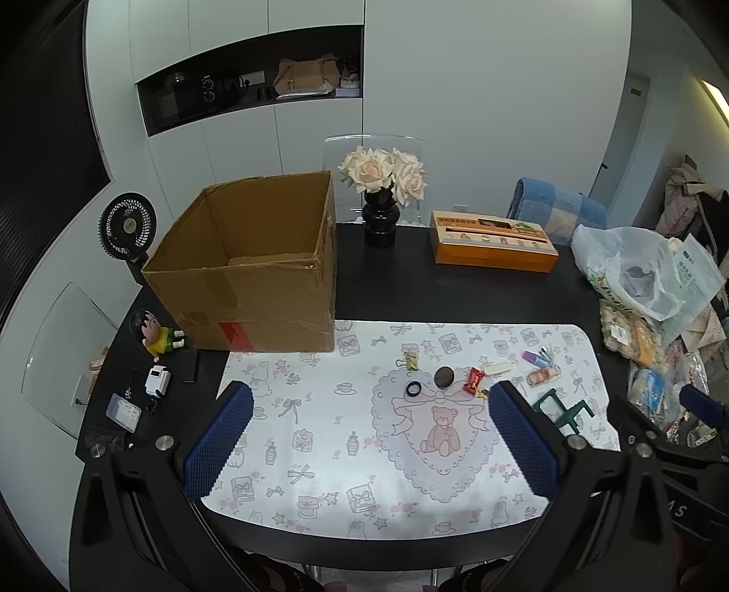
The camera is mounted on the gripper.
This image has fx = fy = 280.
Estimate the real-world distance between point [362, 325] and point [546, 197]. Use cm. Around 80.3 cm.
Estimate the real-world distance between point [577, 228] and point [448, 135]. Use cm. Around 80.1 cm.
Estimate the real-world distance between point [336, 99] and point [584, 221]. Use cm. Around 117.6 cm.
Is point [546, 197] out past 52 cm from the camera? Yes
